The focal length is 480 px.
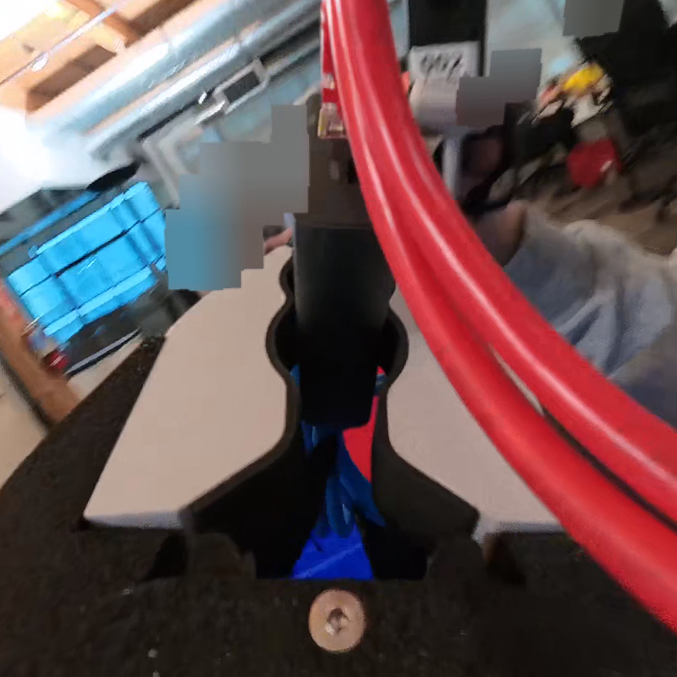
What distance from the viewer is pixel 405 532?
0.263 feet

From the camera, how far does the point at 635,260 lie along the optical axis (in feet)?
0.992

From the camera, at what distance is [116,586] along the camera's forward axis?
59 millimetres

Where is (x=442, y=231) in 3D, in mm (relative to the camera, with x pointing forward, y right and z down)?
(51, 11, -12)

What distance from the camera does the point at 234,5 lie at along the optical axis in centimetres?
401.9

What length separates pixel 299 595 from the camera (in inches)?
2.16

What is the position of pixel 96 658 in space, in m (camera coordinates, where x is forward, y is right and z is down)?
(0.050, -0.024, 0.031)

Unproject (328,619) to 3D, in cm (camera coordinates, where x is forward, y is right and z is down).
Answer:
(5.5, -0.1, 2.9)

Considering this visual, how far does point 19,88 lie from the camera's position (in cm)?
442.4

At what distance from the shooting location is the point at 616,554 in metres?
0.047

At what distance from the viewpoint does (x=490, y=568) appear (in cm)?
6.8

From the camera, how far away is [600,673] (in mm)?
50
